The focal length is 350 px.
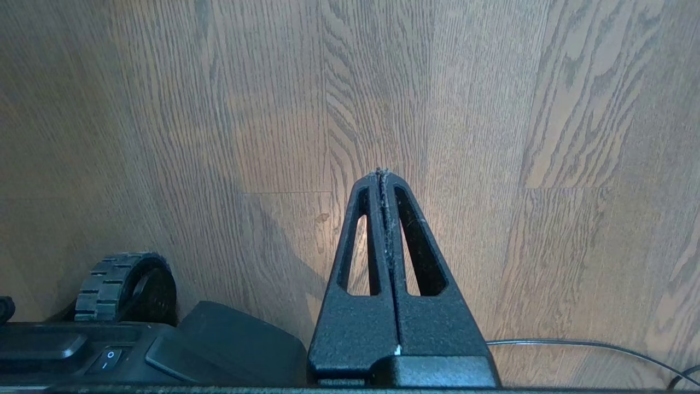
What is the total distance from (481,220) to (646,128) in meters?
0.230

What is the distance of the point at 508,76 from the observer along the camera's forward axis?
1.343ft

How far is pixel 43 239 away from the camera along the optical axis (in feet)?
1.696

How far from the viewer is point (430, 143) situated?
444mm

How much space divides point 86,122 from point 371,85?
0.366 metres

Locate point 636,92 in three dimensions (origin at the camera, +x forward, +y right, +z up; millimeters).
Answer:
(419, 342, 127)

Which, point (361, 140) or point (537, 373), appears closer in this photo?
point (361, 140)

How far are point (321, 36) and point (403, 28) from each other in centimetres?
9.3

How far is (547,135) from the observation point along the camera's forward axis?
1.436ft

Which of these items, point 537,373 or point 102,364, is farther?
point 537,373

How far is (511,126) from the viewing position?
43.3cm

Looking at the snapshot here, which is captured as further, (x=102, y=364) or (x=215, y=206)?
(x=215, y=206)

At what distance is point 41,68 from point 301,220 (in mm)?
364

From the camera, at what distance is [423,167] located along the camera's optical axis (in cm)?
45.8

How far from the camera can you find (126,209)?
494mm

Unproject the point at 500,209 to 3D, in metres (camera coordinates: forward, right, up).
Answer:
(0.480, 0.202, -0.016)

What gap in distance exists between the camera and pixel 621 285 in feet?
1.756

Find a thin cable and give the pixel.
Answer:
[581,343]
